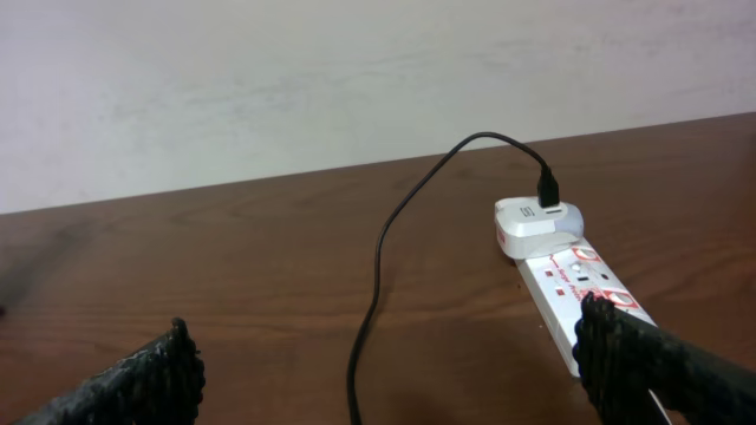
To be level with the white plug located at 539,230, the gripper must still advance 214 millimetres.
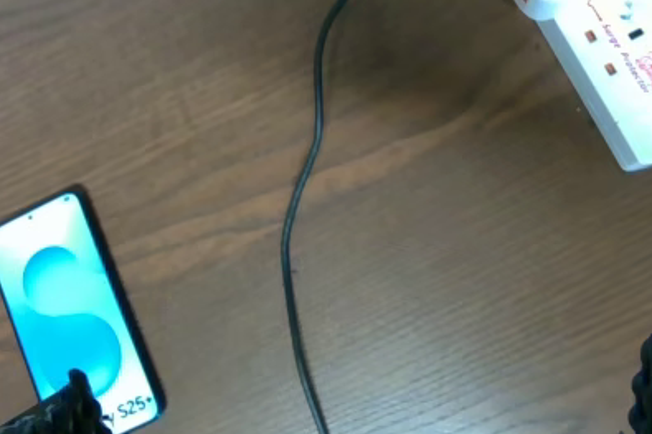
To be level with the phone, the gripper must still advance 214 millimetres.
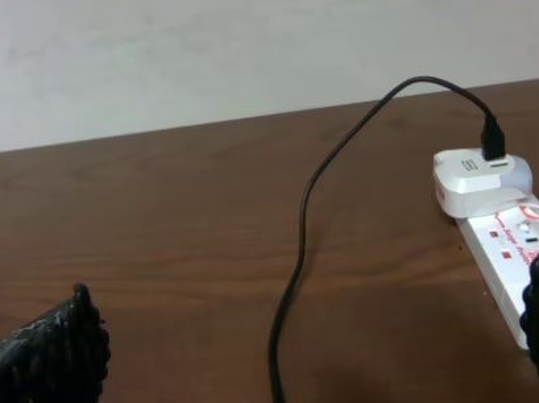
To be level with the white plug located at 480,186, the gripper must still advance 214 millimetres.
